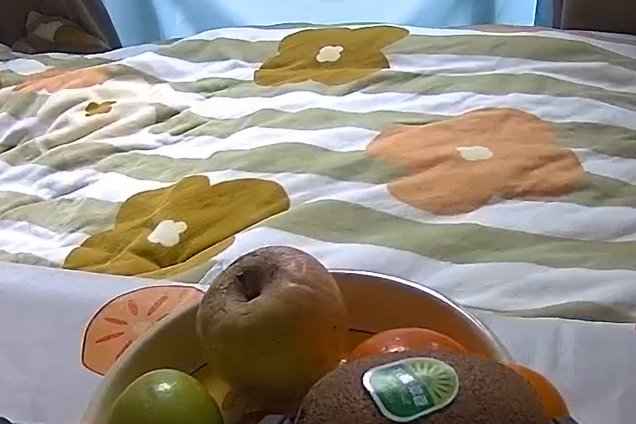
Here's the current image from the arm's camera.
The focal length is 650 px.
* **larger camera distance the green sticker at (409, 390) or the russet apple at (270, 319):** The russet apple
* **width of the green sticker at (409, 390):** 0.018 m
